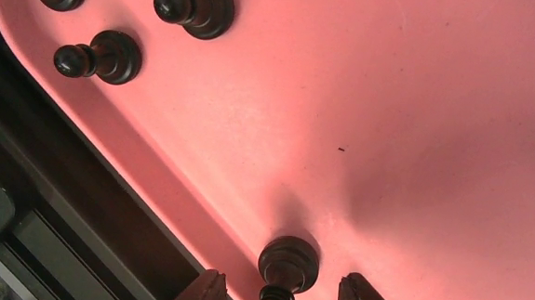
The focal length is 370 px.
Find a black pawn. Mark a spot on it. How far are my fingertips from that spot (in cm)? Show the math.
Where the fingertips would meet: at (285, 291), depth ≈ 9.5 cm
Black pawn: at (112, 57), depth ≈ 10.3 cm
Ahead = object depth − fingertip depth = 10.3 − 9.5 = 0.8 cm
Right of the fingertips ≈ -4.9 cm
Down from the fingertips ≈ -6.4 cm
Straight-line distance = √(ahead² + right² + down²) = √(0.8² + (-4.9)² + (-6.4)²) = 8.1 cm
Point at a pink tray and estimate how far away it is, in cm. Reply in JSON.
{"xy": [418, 57], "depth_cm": 9.1}
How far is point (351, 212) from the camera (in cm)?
11.0
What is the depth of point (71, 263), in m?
0.15
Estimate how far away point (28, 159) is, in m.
0.14
